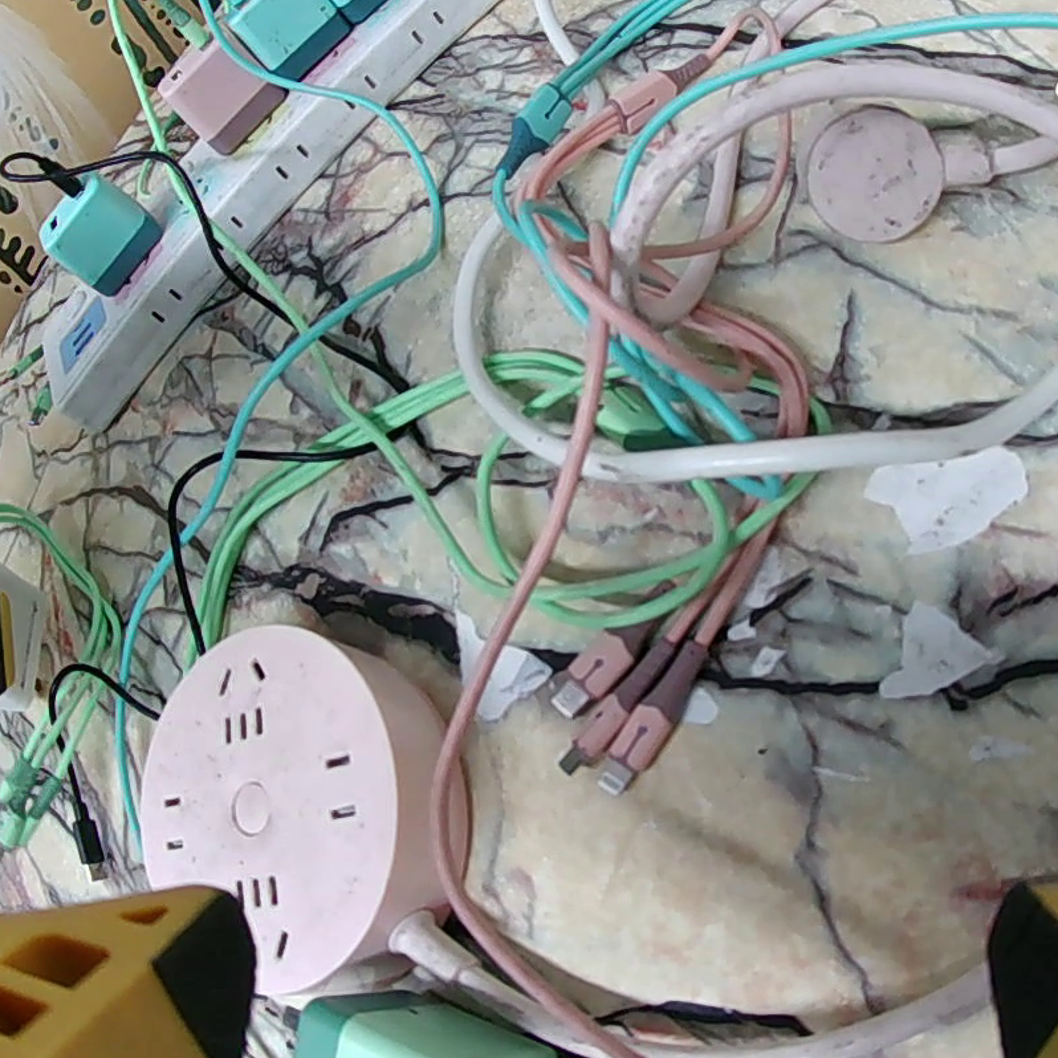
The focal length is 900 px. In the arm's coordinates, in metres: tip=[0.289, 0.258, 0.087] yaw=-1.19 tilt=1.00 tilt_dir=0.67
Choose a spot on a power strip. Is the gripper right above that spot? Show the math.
Power strip: at (105, 345)
Where the gripper would land: (824, 866)
Gap right in the image ≈ -0.285 m
Gap up in the image ≈ 0.194 m
Image right, in the arm's axes = (cos(yaw), sin(yaw)) = (cos(-1.19), sin(-1.19)) = (0.372, -0.928)
Image up, in the arm's axes = (-sin(yaw), cos(yaw)) = (0.928, 0.372)
Move = gap right × image right + gap up × image up = -0.285 × (0.372, -0.928) + 0.194 × (0.928, 0.372) = (0.074, 0.337) m
Target = tip + move = (0.289, 0.258) + (0.074, 0.337) = (0.363, 0.595) m
Length of the move = √(0.074² + 0.337²) = 0.345 m
Lined up (within 0.02 m)? 0.345 ≥ 0.02, so no
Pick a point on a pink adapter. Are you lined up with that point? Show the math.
Pink adapter: at (293, 756)
Where the gripper would land: (824, 866)
Gap right in the image ≈ -0.121 m
Gap up in the image ≈ 0.024 m
Image right, in the arm's axes = (cos(yaw), sin(yaw)) = (cos(-1.19), sin(-1.19)) = (0.372, -0.928)
Image up, in the arm's axes = (-sin(yaw), cos(yaw)) = (0.928, 0.372)
Move = gap right × image right + gap up × image up = -0.121 × (0.372, -0.928) + 0.024 × (0.928, 0.372) = (-0.023, 0.121) m
Target = tip + move = (0.289, 0.258) + (-0.023, 0.121) = (0.266, 0.379) m
Length of the move = √((-0.023)² + 0.121²) = 0.123 m
Lined up (within 0.02 m)? 0.123 ≥ 0.02, so no
